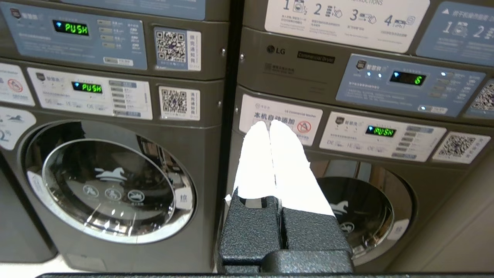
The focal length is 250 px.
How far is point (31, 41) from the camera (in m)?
0.535
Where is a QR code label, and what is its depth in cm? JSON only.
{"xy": [462, 146], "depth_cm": 62.1}
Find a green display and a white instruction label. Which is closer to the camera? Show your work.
Green display: pixel (381, 131), depth ≈ 60.0 cm
White instruction label: pixel (376, 24), depth ≈ 46.9 cm
Compare the depths: 46.9 < 60.0
Closer to the camera: white instruction label
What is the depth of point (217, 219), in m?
0.952
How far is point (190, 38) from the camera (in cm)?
53.6
